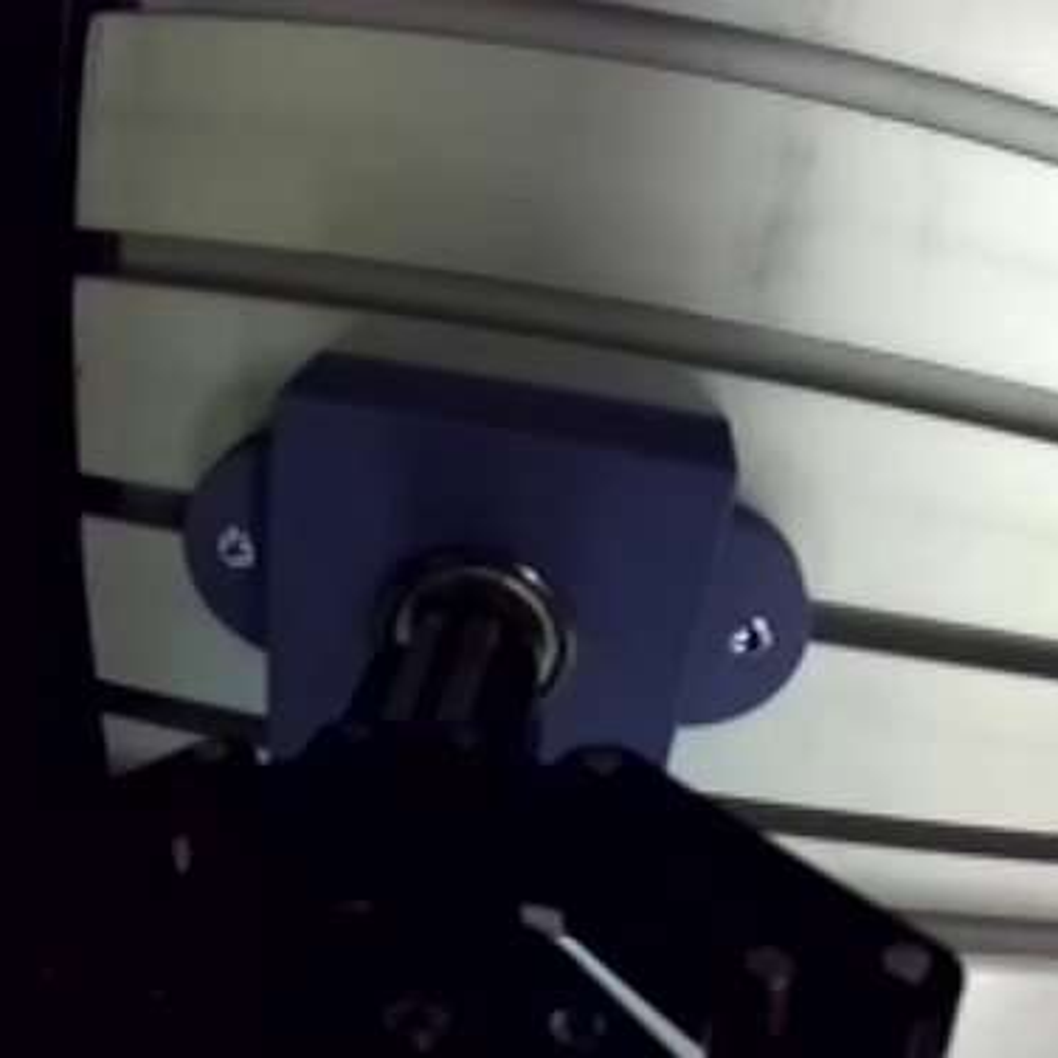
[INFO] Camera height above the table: 18.1 centimeters
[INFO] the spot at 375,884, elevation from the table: 10.4 centimeters
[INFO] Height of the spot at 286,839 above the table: 9.8 centimeters
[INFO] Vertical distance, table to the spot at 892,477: 0.0 centimeters
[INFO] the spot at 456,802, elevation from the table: 8.6 centimeters
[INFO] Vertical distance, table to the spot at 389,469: 2.4 centimeters
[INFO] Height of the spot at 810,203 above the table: 0.0 centimeters
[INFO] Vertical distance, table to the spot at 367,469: 2.4 centimeters
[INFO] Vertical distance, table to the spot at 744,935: 10.6 centimeters
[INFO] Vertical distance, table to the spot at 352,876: 10.3 centimeters
